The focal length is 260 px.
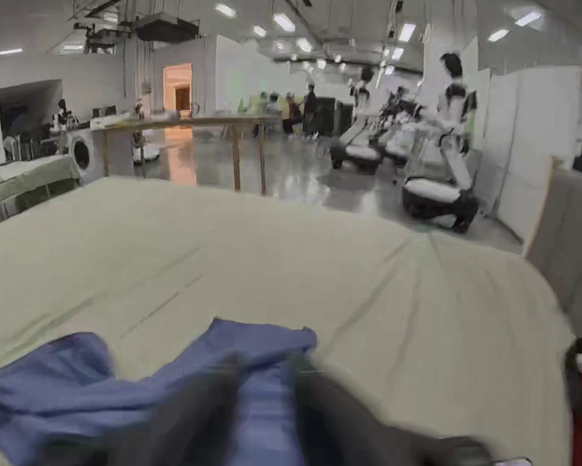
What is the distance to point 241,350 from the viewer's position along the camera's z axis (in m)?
0.320

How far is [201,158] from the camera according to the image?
4237 mm

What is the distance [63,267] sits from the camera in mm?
441

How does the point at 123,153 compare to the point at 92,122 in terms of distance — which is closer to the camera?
the point at 92,122

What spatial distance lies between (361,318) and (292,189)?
2403 mm

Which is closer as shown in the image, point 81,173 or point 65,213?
point 65,213

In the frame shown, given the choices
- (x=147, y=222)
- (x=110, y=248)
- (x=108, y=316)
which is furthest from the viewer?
(x=147, y=222)

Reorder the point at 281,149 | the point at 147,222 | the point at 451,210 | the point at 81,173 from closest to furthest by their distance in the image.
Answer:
1. the point at 147,222
2. the point at 451,210
3. the point at 81,173
4. the point at 281,149

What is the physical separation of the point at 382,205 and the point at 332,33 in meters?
7.099

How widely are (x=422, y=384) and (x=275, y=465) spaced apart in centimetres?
22.6

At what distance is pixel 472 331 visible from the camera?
0.378m

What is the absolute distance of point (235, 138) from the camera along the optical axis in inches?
68.92

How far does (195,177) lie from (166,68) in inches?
227.47

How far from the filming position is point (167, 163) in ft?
12.460

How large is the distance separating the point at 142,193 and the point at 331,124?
23.979 ft

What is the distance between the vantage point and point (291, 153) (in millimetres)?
4778

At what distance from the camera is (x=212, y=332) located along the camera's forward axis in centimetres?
34.8

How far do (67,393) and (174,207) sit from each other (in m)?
0.682

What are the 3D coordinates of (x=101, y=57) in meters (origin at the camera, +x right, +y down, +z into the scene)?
(-5.243, -5.216, 4.841)

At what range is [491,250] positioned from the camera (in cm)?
69.9

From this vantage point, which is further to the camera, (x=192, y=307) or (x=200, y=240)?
(x=200, y=240)

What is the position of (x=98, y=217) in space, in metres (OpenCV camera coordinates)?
(-0.658, -0.064, 0.711)

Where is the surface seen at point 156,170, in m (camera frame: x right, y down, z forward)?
(-1.966, -0.954, 3.360)
